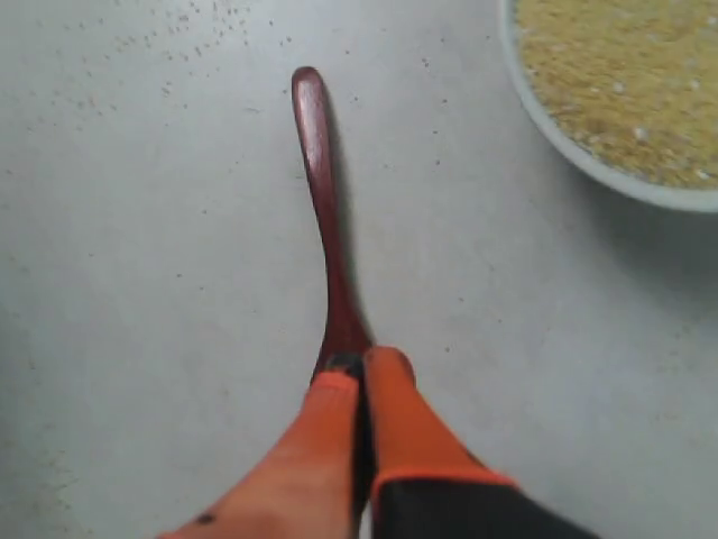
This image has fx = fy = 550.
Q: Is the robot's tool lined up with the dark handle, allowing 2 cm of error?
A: no
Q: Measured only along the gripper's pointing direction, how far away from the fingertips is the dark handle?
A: approx. 10.6 cm
